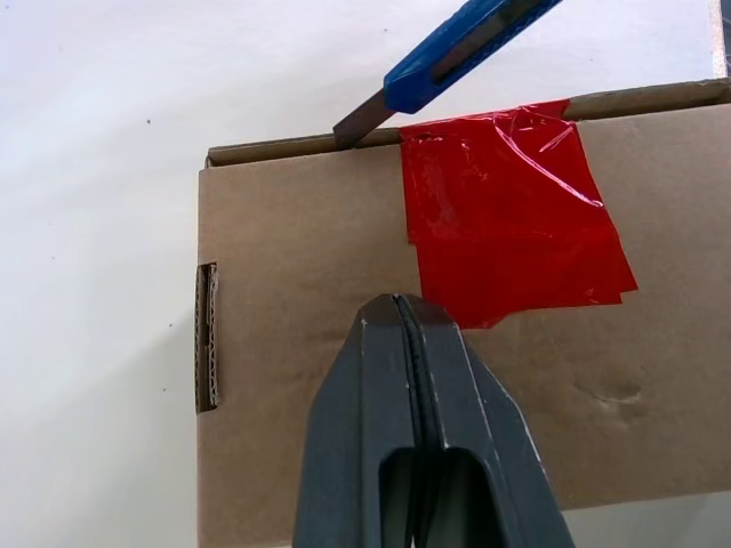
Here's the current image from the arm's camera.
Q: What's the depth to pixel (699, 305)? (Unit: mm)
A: 101 mm
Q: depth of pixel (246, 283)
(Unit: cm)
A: 10.6 cm
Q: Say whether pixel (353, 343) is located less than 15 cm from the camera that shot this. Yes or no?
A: yes
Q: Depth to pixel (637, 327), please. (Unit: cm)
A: 10.0 cm
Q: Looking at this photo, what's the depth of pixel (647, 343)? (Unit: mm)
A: 99 mm
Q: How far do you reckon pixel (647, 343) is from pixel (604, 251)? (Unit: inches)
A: 0.9 in
